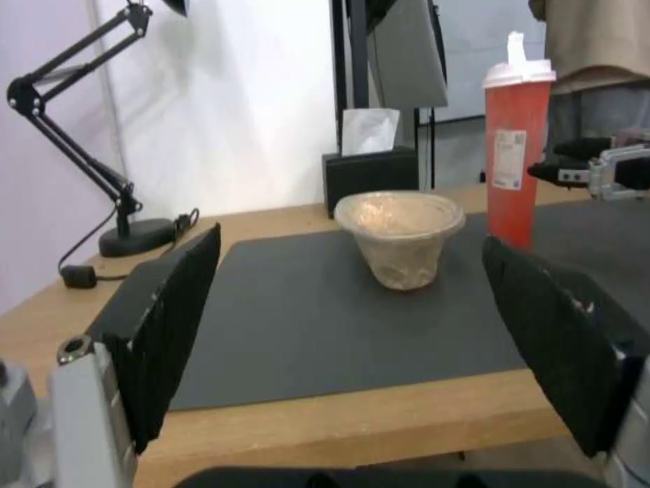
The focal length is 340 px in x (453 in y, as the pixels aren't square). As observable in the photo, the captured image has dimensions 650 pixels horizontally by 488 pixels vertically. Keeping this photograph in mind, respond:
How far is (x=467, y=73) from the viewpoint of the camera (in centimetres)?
276.7

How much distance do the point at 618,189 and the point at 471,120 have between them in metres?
2.779

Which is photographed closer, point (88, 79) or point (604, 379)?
point (604, 379)

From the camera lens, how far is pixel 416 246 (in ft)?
1.165

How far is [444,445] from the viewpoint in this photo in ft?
0.813

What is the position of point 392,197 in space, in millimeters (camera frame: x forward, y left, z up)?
(521, -104, 53)

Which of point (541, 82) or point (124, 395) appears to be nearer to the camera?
point (124, 395)

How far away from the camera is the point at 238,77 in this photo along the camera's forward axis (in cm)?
81.7

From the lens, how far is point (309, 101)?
0.834m

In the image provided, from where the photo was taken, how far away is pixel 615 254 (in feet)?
1.420

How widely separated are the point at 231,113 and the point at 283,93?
0.434ft

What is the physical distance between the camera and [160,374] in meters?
0.088

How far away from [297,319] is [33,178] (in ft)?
2.804

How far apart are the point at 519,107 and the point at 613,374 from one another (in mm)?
426

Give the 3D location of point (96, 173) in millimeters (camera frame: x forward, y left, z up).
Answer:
(658, 449, 103)

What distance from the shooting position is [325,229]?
0.668 meters

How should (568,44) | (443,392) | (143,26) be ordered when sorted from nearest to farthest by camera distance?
(443,392), (143,26), (568,44)

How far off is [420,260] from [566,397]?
0.291 metres

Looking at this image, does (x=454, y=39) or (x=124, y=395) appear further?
(x=454, y=39)

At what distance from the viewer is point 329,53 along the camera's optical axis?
2.685ft

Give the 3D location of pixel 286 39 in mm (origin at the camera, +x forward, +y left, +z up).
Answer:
(806, 92, 365)

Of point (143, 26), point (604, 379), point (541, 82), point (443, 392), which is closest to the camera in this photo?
point (604, 379)

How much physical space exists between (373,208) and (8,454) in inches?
18.75
